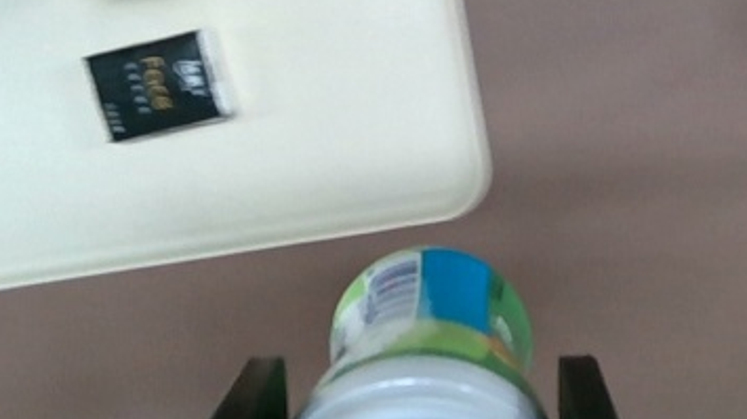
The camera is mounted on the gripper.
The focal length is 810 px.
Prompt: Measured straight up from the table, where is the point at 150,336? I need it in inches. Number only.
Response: 0

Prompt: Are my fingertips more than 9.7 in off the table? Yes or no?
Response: Yes.

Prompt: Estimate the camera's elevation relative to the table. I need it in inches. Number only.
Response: 20

